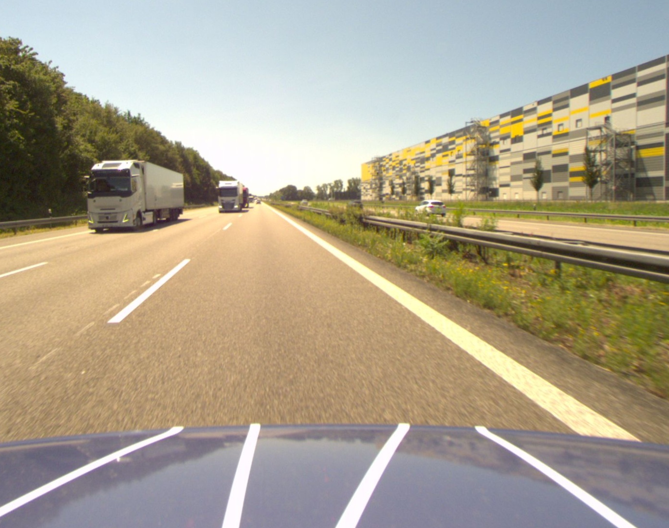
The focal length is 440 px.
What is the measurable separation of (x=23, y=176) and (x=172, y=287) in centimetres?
2969

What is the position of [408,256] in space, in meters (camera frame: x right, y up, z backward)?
(1.72, 0.24, -11.78)

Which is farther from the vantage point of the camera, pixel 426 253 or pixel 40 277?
pixel 426 253

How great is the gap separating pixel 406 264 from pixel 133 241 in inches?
467

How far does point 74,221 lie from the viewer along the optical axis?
3139 cm

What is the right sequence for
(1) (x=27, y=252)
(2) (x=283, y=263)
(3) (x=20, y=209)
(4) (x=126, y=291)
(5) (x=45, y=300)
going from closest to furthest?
(5) (x=45, y=300), (4) (x=126, y=291), (2) (x=283, y=263), (1) (x=27, y=252), (3) (x=20, y=209)

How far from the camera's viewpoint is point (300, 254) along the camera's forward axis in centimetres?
1282

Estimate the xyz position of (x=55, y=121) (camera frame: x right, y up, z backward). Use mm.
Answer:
(-22810, 11487, -31295)

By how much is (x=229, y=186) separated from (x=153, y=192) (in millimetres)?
27306

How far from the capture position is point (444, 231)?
39.4 feet

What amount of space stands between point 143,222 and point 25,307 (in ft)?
60.1

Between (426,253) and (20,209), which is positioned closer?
(426,253)

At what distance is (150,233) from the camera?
21.1m

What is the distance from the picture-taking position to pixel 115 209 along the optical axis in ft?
69.2

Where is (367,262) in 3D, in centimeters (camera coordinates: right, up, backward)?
(69, 8, -1133)

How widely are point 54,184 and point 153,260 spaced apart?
91.0 feet

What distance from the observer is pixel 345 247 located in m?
14.5

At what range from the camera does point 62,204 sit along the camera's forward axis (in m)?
33.7

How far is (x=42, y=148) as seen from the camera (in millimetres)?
28840

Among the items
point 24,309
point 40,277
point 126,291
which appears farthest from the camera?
point 40,277

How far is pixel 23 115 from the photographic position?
27737 millimetres

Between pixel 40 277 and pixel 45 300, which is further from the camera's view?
pixel 40 277

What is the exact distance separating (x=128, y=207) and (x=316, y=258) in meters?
14.0
